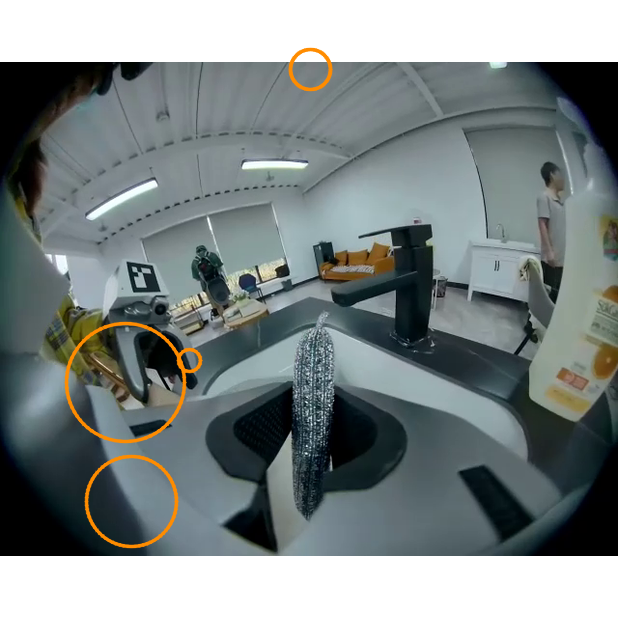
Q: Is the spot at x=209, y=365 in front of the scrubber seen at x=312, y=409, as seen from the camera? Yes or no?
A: no
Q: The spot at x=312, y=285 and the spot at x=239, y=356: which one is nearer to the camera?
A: the spot at x=239, y=356
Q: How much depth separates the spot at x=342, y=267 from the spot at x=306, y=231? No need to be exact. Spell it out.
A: seventy-two centimetres
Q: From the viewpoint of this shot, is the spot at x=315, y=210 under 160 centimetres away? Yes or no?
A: no
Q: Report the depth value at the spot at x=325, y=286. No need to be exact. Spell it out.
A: three hundred forty-four centimetres
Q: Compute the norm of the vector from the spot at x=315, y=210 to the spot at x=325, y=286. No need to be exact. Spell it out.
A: two hundred twenty-two centimetres
